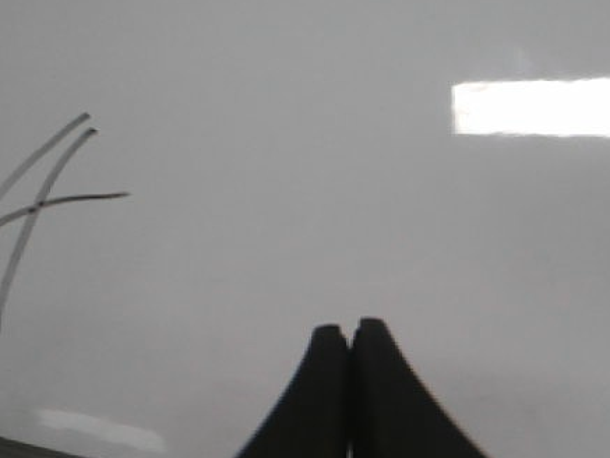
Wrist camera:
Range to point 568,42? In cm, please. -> I'd estimate 31.6 cm.
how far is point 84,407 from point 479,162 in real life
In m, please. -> Just about 0.220 m.
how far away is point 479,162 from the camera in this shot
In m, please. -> Point 479,162 sits about 0.313 m away.
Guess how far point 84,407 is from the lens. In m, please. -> 0.341 m or so.
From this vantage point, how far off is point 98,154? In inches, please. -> Around 15.4 in.
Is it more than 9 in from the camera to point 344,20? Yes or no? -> yes
